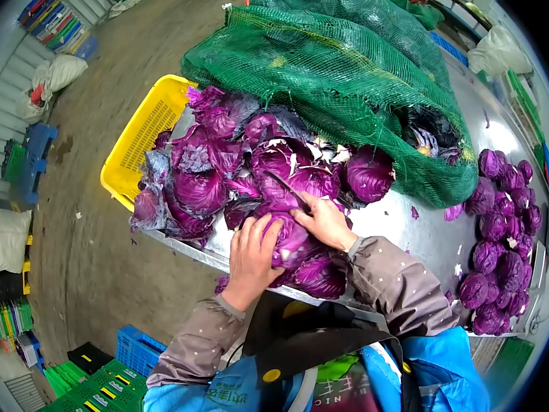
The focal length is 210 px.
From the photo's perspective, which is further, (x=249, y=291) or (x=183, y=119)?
(x=183, y=119)

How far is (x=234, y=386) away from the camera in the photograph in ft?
0.62

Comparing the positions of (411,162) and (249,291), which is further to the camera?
(411,162)

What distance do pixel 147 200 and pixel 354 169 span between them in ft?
1.66

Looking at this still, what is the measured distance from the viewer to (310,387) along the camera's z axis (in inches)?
6.14

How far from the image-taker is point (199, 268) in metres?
1.25

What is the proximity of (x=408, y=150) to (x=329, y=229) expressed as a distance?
0.21 m

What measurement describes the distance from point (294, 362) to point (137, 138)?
1.04m

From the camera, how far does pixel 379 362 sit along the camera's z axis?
6.99 inches

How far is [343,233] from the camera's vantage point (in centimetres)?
32.1

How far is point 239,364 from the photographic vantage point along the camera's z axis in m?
0.25

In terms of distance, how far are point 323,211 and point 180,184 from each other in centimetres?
30.5

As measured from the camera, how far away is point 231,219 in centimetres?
44.2

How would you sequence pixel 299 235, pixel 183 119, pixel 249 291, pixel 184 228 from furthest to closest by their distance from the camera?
pixel 183 119
pixel 184 228
pixel 299 235
pixel 249 291

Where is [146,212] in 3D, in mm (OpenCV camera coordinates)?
(-318, 16, 455)

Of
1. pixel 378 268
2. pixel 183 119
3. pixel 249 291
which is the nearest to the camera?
pixel 378 268

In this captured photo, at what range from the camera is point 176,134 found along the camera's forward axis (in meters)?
0.48

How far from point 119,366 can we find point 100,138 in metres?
1.98

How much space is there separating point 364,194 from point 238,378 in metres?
0.43

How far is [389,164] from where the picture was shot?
414 millimetres

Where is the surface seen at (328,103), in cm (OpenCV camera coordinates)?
(10.2, -18.5, 34.1)

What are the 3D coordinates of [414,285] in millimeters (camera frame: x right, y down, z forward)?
(207, 112, 240)
